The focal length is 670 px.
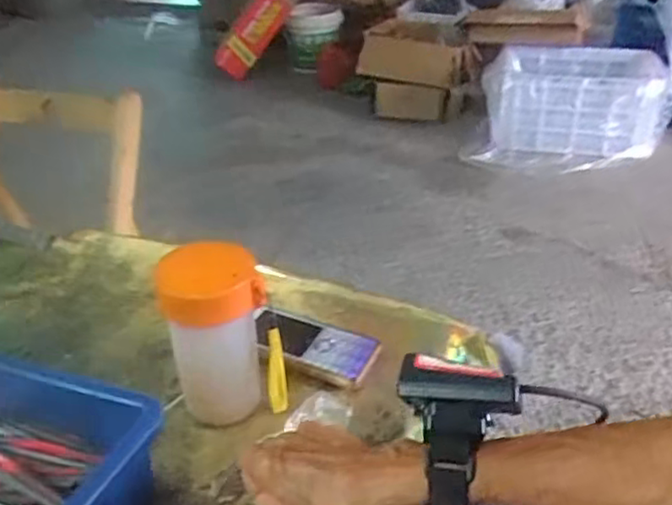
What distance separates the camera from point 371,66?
242.1 centimetres

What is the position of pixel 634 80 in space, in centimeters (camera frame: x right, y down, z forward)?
(93.0, -53.5, 209.2)

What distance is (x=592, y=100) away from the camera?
213.1cm

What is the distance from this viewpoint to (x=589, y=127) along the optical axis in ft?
7.034

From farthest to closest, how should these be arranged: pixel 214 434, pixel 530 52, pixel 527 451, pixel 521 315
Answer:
pixel 530 52, pixel 521 315, pixel 214 434, pixel 527 451

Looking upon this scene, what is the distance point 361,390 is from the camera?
0.550 metres

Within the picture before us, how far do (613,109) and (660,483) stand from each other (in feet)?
6.542

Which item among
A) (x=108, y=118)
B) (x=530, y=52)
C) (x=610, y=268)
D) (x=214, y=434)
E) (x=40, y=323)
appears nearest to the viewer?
(x=214, y=434)

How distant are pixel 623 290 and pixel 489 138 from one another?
2.886 ft

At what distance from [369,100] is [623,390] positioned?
1547mm

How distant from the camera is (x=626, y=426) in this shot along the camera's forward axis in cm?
36.6

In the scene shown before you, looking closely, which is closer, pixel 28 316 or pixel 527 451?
pixel 527 451

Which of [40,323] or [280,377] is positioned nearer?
[280,377]

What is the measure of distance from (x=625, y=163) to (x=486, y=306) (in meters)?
0.922

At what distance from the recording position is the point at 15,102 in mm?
1210

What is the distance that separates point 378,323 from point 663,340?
104.4cm

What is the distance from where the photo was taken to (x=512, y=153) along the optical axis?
2299 mm

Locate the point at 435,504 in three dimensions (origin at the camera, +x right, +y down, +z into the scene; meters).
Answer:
(0.057, 0.144, 0.387)

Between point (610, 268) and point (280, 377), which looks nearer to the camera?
point (280, 377)

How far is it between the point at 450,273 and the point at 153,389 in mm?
1208

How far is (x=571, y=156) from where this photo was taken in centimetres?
215.7

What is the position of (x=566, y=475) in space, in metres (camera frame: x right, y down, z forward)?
(0.123, 0.120, 0.361)

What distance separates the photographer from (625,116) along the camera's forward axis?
211.3 cm
